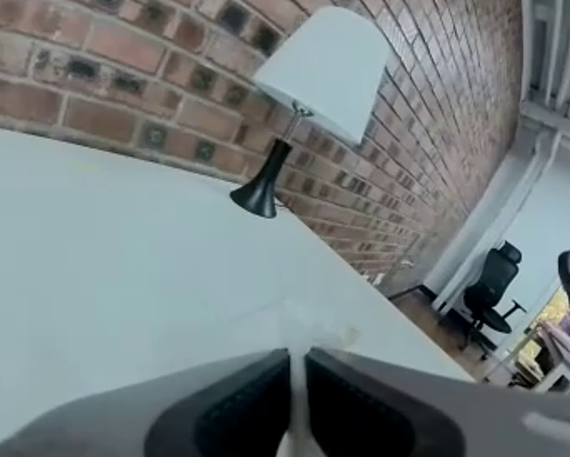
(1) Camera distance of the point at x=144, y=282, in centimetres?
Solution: Its depth is about 19.1 cm.
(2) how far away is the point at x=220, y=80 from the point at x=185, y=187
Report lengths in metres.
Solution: About 0.206 m.
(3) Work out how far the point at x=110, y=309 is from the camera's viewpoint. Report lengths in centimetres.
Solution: I'd say 15.3 cm.
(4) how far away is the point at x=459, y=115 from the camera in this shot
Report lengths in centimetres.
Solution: 103.9 cm or so.
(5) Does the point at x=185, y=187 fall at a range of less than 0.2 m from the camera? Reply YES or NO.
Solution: NO.
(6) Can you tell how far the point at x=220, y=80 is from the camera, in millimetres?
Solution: Around 410 mm.
